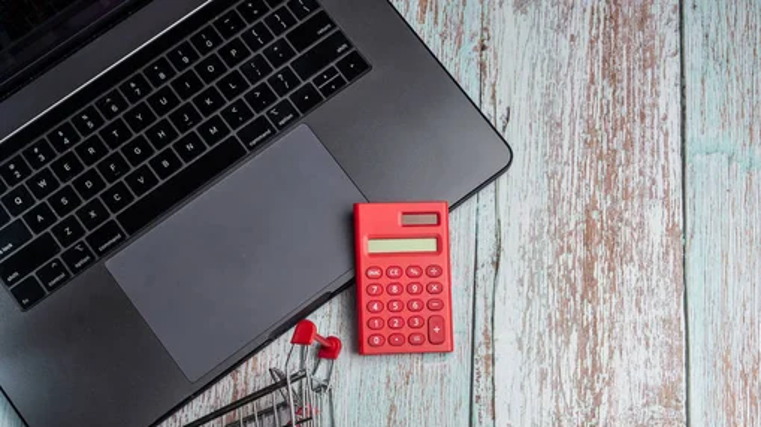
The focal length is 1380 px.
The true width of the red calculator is 6.1cm.
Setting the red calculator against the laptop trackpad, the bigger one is the laptop trackpad.
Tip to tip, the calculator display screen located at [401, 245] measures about 4.4cm.
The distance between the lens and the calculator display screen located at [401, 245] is 91.4cm.
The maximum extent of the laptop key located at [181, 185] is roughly 9.2cm.
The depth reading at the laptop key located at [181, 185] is 89.0cm.
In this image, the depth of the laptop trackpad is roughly 89.2cm.
